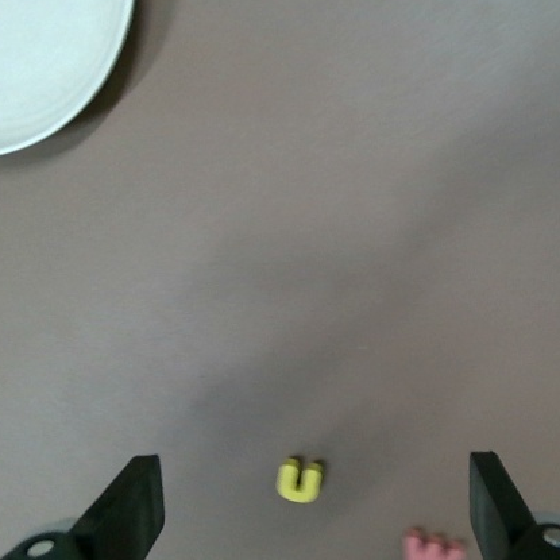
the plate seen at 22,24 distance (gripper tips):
27.4 centimeters
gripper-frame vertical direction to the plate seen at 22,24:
up
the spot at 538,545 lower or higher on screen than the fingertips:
lower
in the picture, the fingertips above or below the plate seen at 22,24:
below
